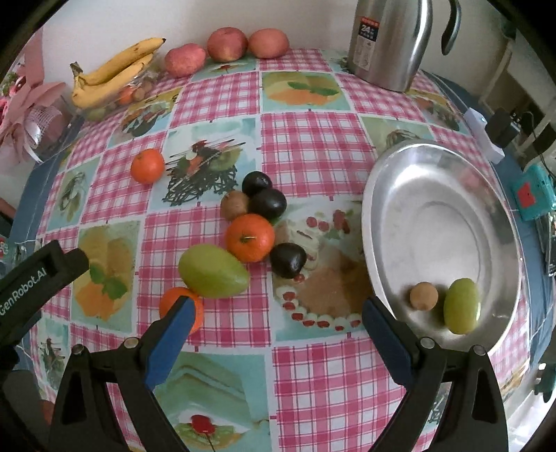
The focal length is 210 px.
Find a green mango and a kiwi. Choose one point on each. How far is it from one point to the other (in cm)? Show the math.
Green mango: at (212, 271), depth ≈ 13.5 cm
Kiwi: at (234, 205), depth ≈ 16.1 cm
Offset across the image ≈ 4.8 cm
Depth offset = 16.1 - 13.5 = 2.6 cm
Total distance = √(offset across the image² + depth offset²) = √(4.8² + 2.6²) = 5.5 cm
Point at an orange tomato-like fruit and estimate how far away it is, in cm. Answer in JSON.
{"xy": [249, 237], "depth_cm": 14.2}
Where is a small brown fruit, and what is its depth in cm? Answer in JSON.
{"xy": [423, 296], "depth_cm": 13.7}
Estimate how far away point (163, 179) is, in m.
0.20
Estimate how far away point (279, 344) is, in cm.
14.7
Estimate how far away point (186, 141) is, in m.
0.22
